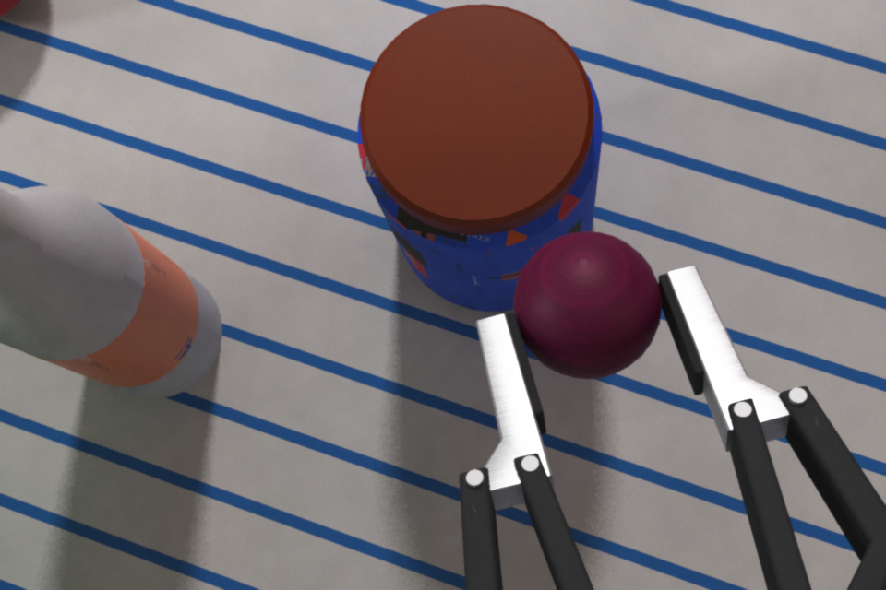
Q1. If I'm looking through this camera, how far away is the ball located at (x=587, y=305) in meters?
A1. 0.359 m.

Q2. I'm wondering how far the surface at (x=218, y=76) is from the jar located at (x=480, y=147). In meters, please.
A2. 0.214 m.

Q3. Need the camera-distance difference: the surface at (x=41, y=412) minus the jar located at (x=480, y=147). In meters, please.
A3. 0.144 m.

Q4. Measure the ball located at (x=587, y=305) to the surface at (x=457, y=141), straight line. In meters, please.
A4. 0.113 m.

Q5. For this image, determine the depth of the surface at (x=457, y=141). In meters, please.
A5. 0.451 m.

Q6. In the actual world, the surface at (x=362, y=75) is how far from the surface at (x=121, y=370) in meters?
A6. 0.188 m.

